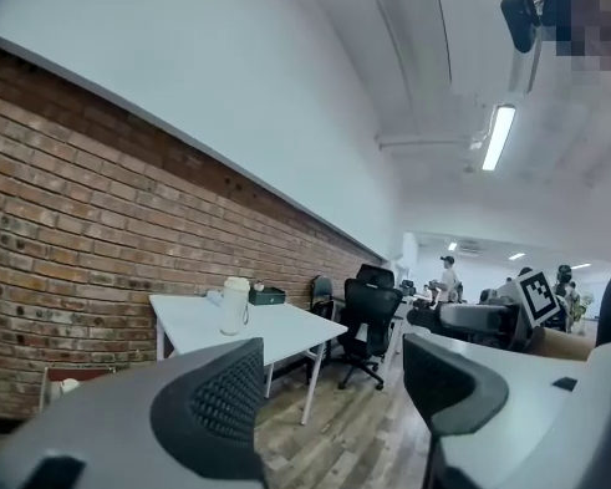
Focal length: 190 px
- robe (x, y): Not in frame
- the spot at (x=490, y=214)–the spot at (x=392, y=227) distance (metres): 1.86
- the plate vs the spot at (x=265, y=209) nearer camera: Not in this picture
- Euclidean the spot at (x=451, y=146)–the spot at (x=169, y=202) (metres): 2.69
